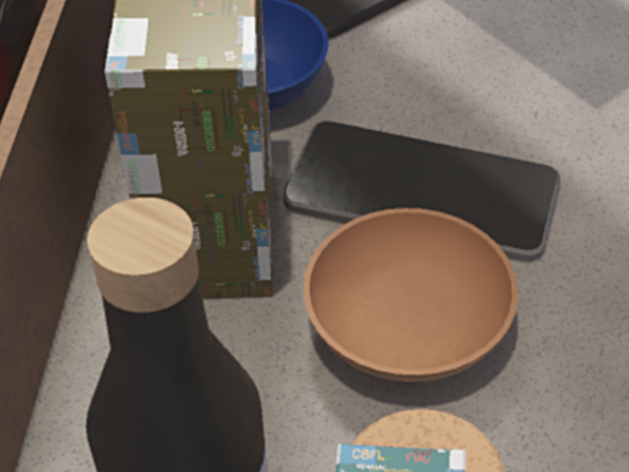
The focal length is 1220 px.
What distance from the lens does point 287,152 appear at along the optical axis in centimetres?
71.4

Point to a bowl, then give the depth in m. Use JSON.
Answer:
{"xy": [410, 294], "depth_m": 0.636}

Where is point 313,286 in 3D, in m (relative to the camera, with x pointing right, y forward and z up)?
(-0.001, 0.617, -0.025)

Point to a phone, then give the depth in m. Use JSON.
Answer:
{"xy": [423, 180], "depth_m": 0.686}

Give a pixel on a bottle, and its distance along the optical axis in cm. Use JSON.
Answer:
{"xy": [175, 419], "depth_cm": 39.7}

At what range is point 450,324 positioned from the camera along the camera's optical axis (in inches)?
24.48

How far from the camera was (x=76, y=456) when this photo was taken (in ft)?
1.906

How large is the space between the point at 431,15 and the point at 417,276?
228 mm

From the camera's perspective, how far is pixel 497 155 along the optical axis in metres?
0.698

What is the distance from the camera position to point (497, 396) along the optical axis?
596 mm

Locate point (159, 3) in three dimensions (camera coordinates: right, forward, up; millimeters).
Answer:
(-69, 557, 104)

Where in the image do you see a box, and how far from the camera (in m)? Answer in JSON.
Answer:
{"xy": [198, 98], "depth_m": 0.539}

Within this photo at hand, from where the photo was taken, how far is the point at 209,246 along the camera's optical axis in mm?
611

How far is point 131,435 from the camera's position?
402 mm

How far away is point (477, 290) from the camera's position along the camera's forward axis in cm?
63.0
